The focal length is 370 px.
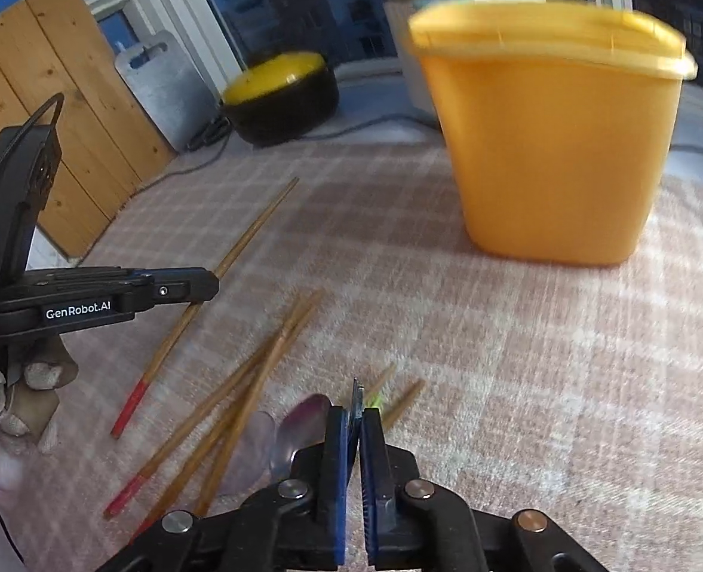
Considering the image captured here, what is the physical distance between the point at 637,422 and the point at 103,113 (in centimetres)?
72.4

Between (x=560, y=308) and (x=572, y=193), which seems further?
(x=560, y=308)

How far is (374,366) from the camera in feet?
0.647

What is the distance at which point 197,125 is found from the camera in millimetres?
614

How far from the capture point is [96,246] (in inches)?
18.14

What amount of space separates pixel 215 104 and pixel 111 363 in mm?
566

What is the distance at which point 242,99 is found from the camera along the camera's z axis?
1.286 ft

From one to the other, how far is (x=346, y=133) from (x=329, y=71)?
101mm

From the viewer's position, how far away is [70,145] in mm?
419

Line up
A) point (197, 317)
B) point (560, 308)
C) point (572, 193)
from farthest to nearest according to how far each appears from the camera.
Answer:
point (197, 317), point (560, 308), point (572, 193)

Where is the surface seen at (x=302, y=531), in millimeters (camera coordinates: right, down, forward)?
(-10, 51, 64)

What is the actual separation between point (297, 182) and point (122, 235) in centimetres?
28.2

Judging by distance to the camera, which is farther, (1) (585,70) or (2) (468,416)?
(2) (468,416)

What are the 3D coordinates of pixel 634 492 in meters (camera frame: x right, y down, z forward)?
(0.129, 0.089, 0.108)

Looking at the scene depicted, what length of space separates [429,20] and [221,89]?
0.614 meters

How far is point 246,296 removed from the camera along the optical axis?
267 mm

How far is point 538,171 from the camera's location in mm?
156

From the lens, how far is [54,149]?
16.1 cm

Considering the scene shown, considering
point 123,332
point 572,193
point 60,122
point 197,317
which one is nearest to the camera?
point 572,193

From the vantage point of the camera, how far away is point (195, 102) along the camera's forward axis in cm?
59.6

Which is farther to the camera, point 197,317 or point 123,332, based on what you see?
point 123,332

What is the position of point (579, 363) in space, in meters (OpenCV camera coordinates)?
(0.117, 0.037, 0.160)
